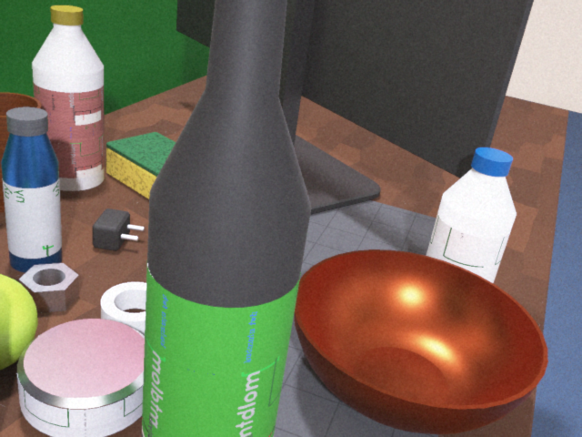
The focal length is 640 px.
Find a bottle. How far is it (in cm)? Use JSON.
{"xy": [31, 191], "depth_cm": 50.6}
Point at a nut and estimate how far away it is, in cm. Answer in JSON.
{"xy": [54, 294], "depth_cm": 49.3}
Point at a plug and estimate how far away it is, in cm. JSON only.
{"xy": [113, 229], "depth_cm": 57.6}
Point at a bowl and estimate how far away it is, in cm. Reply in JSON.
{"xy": [417, 340], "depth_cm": 51.8}
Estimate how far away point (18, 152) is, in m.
0.494
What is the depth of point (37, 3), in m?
0.962
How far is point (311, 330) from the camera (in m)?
0.477
